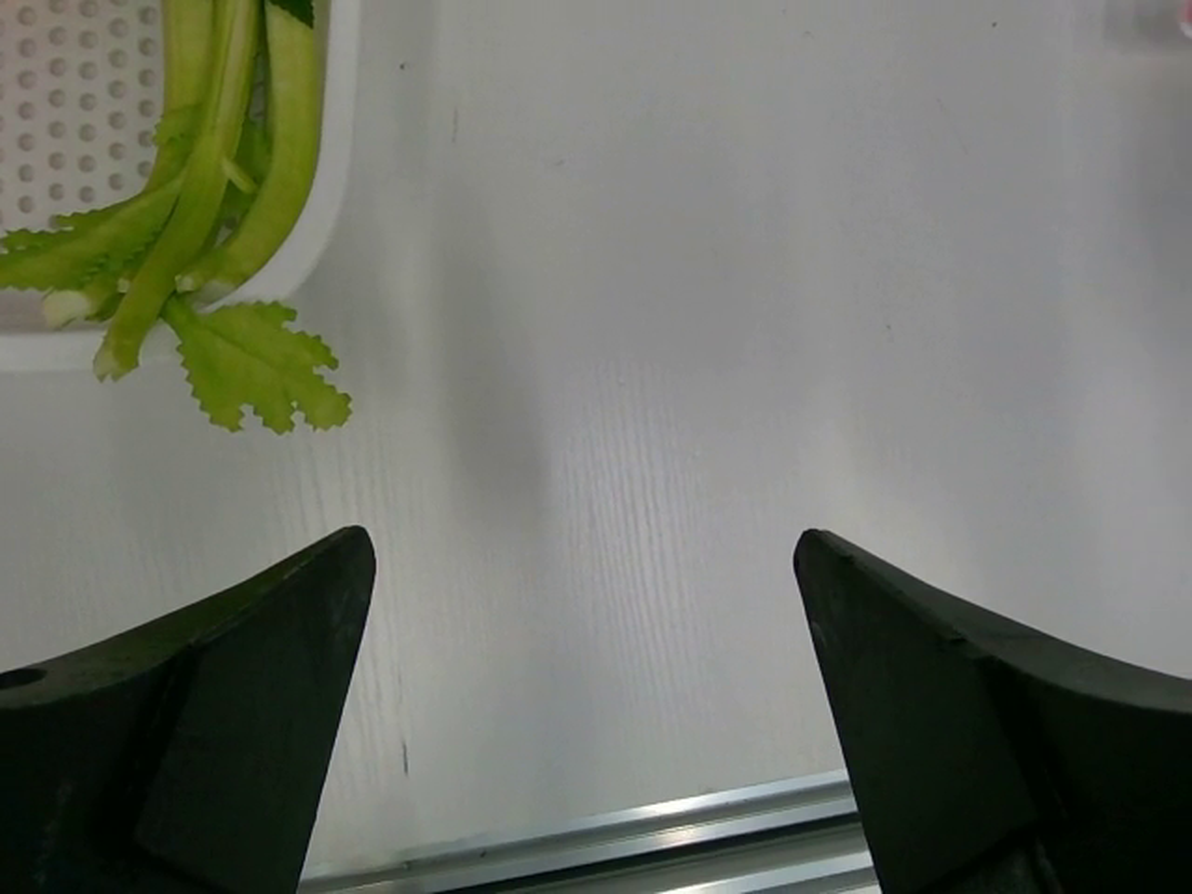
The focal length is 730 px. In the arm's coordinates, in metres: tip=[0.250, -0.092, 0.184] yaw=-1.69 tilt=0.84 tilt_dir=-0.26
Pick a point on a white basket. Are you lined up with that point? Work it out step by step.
White basket: at (81, 60)
Spot straight below the gripper: (530, 482)
Gap right in the image: about -0.177 m
Gap up in the image: about 0.164 m
Image right, in the arm's axes = (cos(yaw), sin(yaw)) = (cos(-1.69), sin(-1.69)) = (-0.119, -0.993)
Image up, in the arm's axes = (-sin(yaw), cos(yaw)) = (0.993, -0.119)
Move = gap right * image right + gap up * image up = -0.177 * (-0.119, -0.993) + 0.164 * (0.993, -0.119) = (0.184, 0.156) m
New position = tip + move = (0.250, -0.092) + (0.184, 0.156) = (0.434, 0.064) m
Distance to move = sqrt(0.184^2 + 0.156^2) = 0.241 m
Lined up (within 0.02 m)? 0.241 >= 0.02, so no
